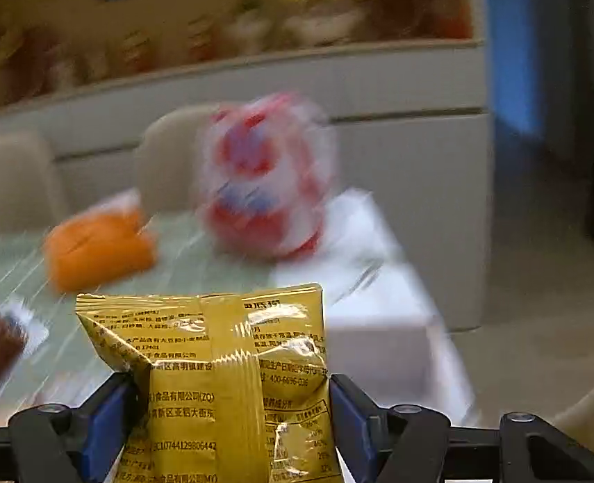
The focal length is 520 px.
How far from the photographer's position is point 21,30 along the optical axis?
1583 mm

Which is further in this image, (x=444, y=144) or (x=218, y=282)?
(x=444, y=144)

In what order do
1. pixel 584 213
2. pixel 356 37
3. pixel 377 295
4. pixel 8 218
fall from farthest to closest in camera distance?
pixel 584 213 → pixel 356 37 → pixel 8 218 → pixel 377 295

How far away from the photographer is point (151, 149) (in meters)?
1.262

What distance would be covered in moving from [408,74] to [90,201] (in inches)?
41.87

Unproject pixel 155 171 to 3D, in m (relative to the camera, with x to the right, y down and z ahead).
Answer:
(-0.355, -0.180, 1.269)

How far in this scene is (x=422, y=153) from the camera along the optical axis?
1.503 metres

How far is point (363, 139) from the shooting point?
1.498 metres

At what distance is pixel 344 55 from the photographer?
4.636ft

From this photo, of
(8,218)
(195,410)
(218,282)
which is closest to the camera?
(195,410)

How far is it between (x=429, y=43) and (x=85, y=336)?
1231 millimetres

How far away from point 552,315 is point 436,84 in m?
1.000

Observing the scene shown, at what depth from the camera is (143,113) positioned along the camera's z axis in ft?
4.873

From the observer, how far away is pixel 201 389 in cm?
11.5

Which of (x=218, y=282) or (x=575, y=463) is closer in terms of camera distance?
(x=575, y=463)

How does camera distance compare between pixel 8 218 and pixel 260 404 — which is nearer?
pixel 260 404

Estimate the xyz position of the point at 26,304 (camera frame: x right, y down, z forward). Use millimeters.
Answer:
(-385, 88, 664)

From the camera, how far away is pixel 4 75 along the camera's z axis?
1.612 m

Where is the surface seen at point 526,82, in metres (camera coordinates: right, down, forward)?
(1.437, -0.973, 2.869)

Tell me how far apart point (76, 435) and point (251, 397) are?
4.4cm

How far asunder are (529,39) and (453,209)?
1.885m

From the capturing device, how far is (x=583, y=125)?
2770 millimetres

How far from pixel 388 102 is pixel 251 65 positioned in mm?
410
